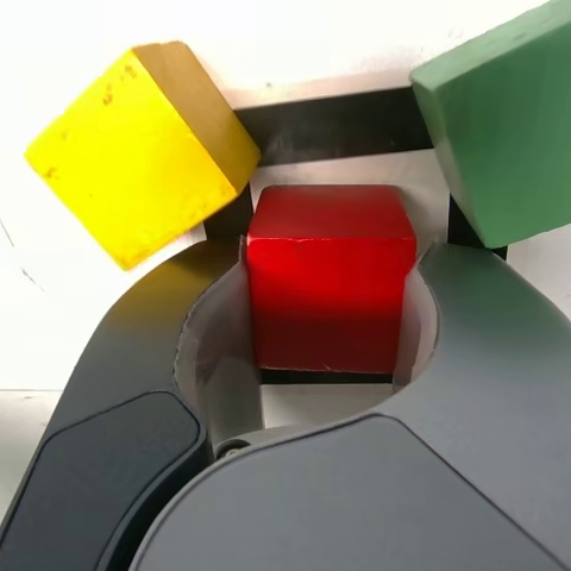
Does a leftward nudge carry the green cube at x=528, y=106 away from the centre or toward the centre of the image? Toward the centre
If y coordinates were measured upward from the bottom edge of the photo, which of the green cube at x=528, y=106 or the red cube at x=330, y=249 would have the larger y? The green cube
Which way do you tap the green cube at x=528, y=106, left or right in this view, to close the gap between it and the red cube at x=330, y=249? Left
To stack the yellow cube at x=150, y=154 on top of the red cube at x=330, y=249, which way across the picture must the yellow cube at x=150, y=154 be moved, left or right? Right
